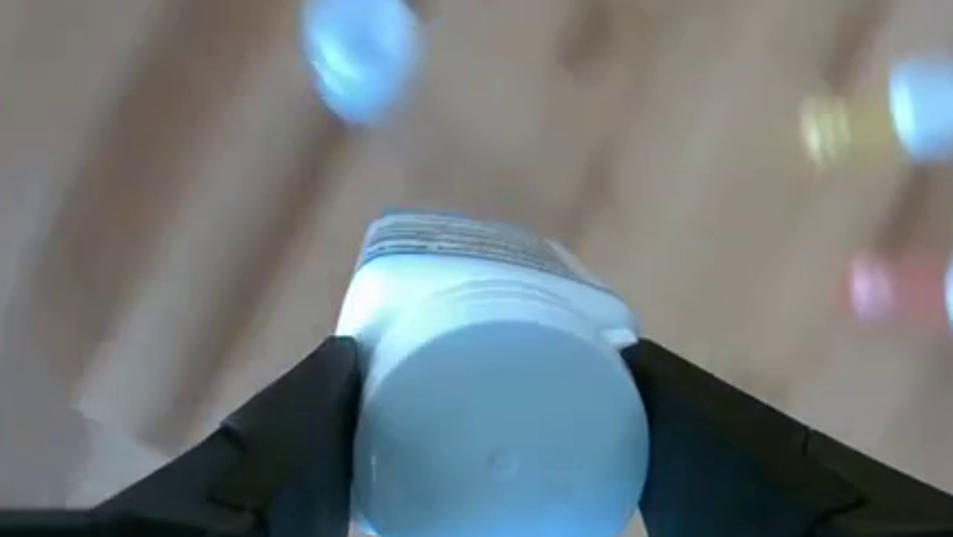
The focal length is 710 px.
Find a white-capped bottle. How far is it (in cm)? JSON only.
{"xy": [496, 432], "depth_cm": 9.0}
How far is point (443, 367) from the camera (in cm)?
8.9
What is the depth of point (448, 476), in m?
0.090
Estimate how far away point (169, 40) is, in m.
0.272
